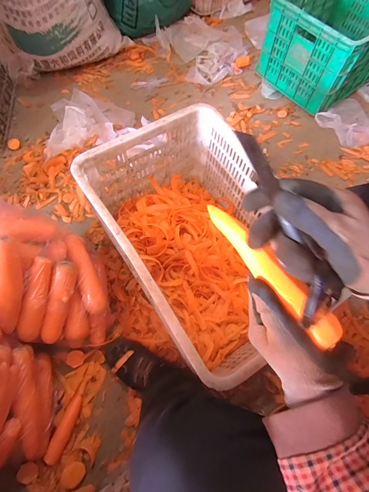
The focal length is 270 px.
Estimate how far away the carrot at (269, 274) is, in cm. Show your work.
Edges: (209, 204), (337, 344)
Real span ≈ 21.8 cm
Span in the image = √((337 - 209)² + (344 - 204)²) = 190 px
Distance from the camera = focal length · real span / span in the image = 270 · 21.8 / 190 = 31.0 cm
